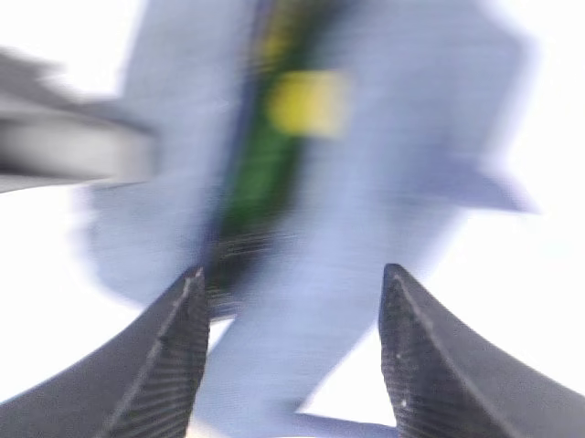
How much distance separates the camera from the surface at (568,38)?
Its depth is about 9.3 in.
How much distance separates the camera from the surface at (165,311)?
Its depth is about 3.6 in.
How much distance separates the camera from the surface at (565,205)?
Its depth is about 9.4 in.
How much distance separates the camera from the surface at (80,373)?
Its depth is about 2.8 in.
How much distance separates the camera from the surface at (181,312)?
Its depth is about 3.7 in.
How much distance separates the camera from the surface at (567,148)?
Its depth is about 9.3 in.
